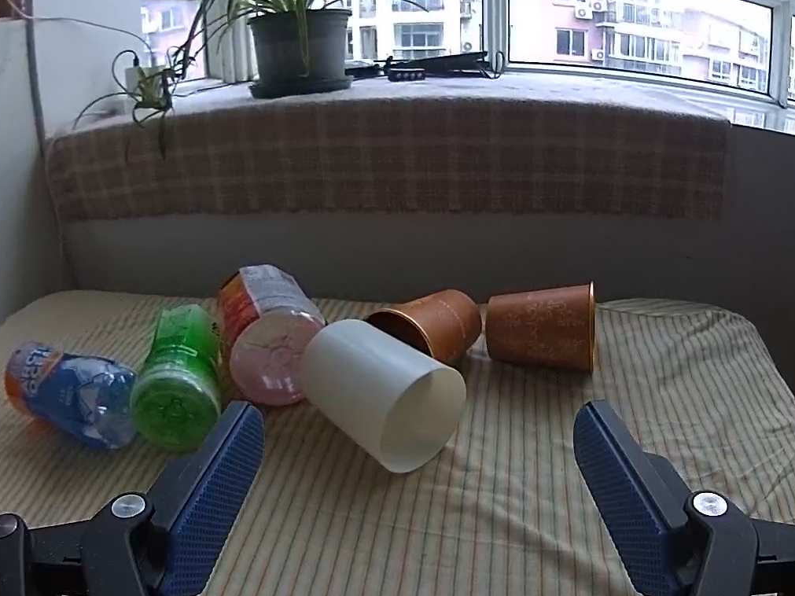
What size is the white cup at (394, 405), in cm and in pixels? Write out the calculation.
Actual size ≈ 11.2 cm
Endpoints: (302, 356), (451, 435)
Size in the image = √((451 − 302)² + (435 − 356)²) = 169 px
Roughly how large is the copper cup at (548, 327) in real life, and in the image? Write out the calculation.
Actual size ≈ 8.4 cm
Endpoints: (485, 329), (594, 327)
Size in the image = √((594 − 485)² + (329 − 327)²) = 109 px
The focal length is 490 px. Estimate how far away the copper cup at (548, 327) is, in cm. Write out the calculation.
Depth = focal length × actual size ÷ size in the image = 490 × 8.4 ÷ 109 = 37.8 cm
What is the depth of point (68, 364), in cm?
28.3
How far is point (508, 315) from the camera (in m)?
0.37
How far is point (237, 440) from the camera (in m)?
0.10
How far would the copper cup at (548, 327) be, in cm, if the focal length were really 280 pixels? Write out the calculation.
Depth = focal length × actual size ÷ size in the image = 280 × 8.4 ÷ 109 = 21.6 cm
